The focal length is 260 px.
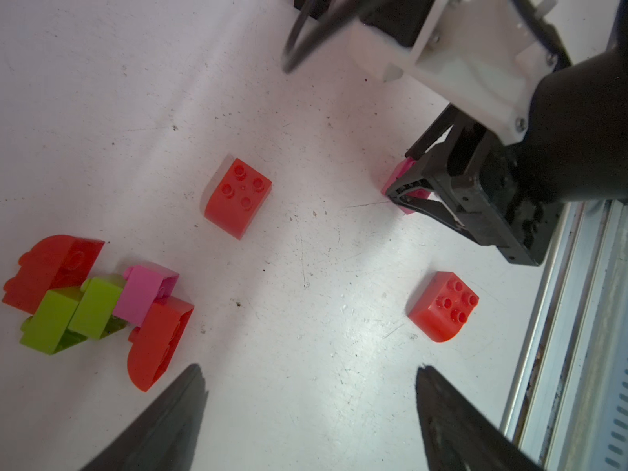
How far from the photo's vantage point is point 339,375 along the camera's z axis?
212 millimetres

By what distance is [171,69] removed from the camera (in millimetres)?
209

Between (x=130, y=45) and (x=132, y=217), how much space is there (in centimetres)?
13.1

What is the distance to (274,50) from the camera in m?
0.226

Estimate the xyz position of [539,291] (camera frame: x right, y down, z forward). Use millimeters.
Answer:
(212, 50, 255)

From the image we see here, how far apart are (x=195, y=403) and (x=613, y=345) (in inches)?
14.53

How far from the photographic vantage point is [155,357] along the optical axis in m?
0.161

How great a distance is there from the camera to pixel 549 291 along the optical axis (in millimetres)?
256

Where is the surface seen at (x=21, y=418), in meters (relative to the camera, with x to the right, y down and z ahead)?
(-0.196, 0.114, 0.170)

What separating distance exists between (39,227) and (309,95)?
0.226 meters

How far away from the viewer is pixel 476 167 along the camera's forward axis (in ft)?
0.389

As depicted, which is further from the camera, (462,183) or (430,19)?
(462,183)

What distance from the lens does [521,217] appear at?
0.128 meters

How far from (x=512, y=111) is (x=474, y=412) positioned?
0.107 metres

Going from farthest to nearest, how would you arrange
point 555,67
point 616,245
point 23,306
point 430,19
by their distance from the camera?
point 616,245 → point 23,306 → point 555,67 → point 430,19

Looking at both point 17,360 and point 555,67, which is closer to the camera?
point 555,67

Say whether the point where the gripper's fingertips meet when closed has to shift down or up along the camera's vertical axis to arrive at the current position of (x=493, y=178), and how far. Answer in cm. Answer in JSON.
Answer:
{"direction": "up", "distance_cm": 7.3}

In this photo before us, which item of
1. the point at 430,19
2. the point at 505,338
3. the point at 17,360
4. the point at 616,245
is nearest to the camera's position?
the point at 430,19

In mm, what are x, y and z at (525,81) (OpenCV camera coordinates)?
(89, -61, 113)

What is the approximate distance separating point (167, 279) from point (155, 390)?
0.260 feet

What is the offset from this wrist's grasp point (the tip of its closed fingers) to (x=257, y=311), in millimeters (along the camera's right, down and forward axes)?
(-42, 6, 109)

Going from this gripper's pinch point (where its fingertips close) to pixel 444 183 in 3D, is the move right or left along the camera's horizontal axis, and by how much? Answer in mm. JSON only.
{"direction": "right", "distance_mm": 71}

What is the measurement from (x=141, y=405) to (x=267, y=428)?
0.301 feet

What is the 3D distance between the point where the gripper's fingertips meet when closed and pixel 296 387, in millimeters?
126

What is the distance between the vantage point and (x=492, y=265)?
24.8 centimetres

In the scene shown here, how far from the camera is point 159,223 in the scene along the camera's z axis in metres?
0.197
